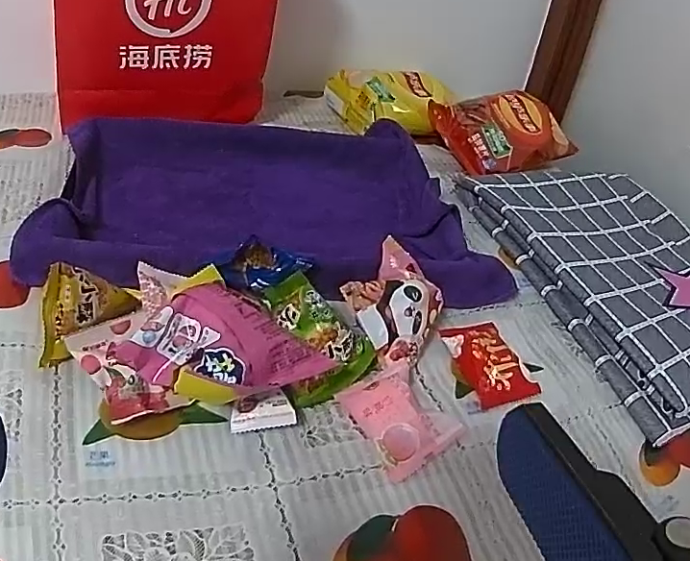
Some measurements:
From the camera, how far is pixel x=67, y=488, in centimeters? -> 28.1 cm
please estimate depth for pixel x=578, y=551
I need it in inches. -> 3.3 in
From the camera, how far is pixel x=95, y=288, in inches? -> 13.9 in
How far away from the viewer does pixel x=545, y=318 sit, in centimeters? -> 49.1 cm
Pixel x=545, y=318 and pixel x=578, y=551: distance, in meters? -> 0.429 m
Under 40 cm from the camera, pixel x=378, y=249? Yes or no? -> no
